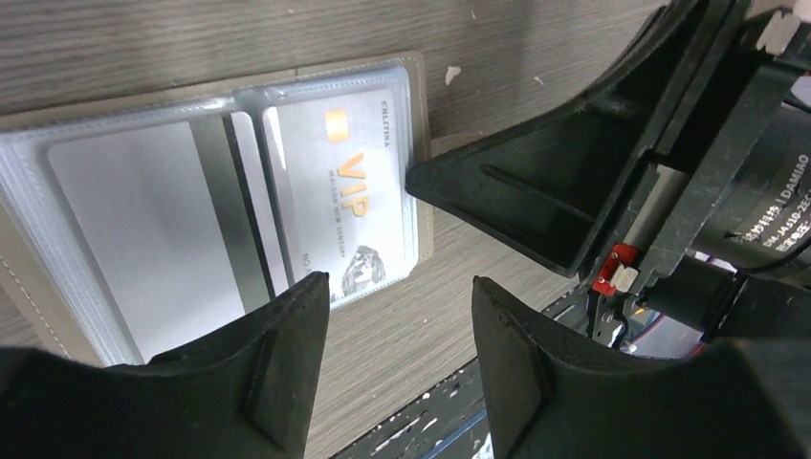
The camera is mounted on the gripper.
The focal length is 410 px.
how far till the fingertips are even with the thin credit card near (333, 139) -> 0.046m
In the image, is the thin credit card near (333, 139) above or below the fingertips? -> above
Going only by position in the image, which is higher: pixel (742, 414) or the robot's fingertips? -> the robot's fingertips
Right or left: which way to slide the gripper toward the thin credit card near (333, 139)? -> left
